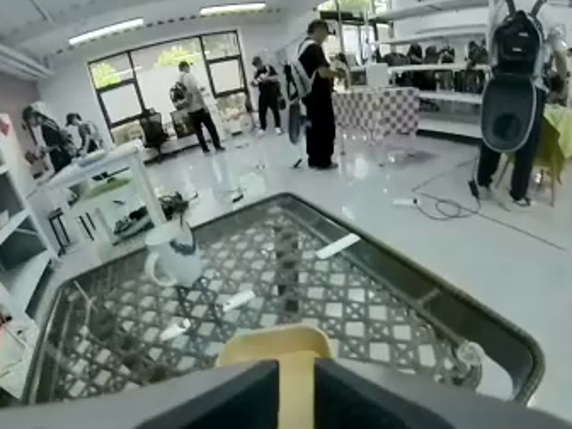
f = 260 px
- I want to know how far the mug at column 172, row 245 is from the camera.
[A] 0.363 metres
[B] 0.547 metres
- A
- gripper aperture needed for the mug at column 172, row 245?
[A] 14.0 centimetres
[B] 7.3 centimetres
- B
